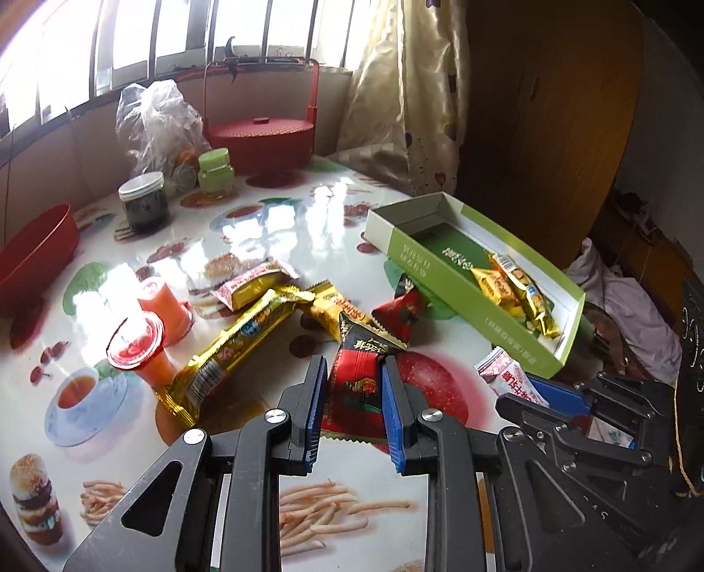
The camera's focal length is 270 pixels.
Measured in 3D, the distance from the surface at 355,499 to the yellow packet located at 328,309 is 0.134 m.
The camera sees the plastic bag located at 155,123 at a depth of 0.274 m.
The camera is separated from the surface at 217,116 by 0.456 m.
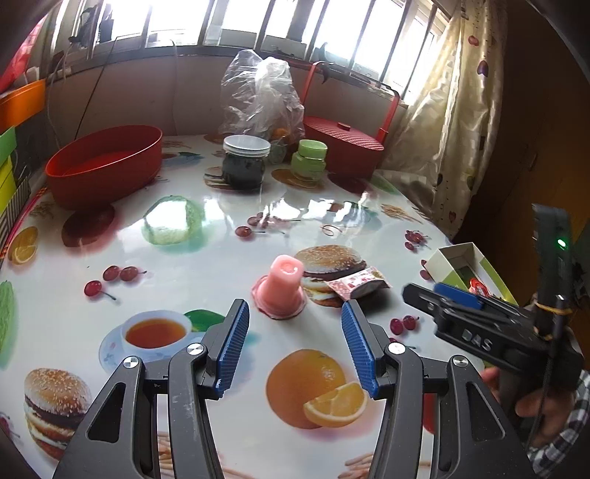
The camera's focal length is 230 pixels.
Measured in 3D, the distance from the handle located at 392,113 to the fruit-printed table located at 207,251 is 0.530 m.
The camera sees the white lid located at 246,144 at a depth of 0.297 m.
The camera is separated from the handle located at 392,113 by 0.453 m.
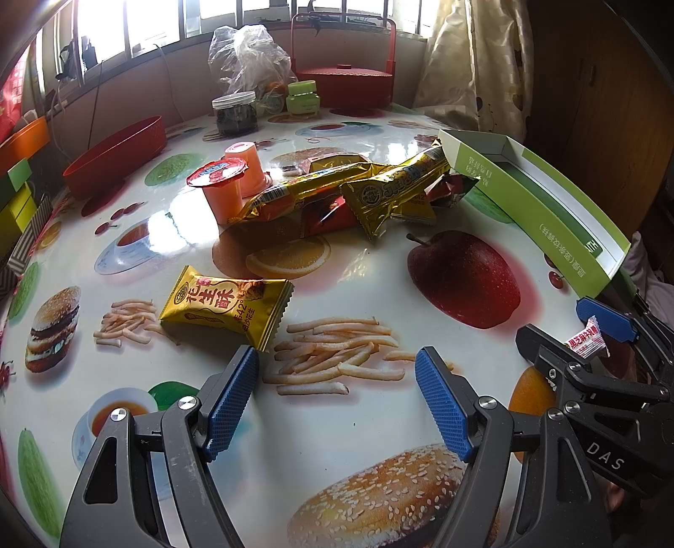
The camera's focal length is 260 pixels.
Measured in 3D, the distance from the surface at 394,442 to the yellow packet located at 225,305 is 0.102 m.
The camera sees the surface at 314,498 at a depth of 0.081 m.
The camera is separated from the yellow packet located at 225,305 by 0.118 m.
